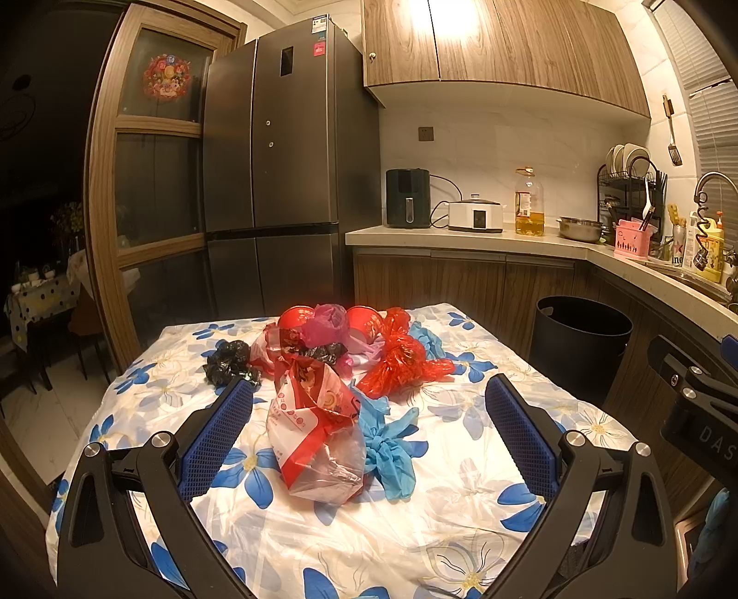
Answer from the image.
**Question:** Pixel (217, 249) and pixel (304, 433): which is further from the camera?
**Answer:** pixel (217, 249)

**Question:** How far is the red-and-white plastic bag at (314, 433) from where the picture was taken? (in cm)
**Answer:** 22.7 cm

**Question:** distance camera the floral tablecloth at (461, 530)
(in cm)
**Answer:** 18.0 cm

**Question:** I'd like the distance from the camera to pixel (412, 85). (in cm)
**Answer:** 105.0 cm

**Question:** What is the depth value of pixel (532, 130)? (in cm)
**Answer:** 118.7 cm

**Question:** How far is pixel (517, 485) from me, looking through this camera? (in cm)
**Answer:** 22.4 cm

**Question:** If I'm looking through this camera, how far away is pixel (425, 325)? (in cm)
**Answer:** 64.3 cm

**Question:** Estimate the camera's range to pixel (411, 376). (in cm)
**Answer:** 36.0 cm

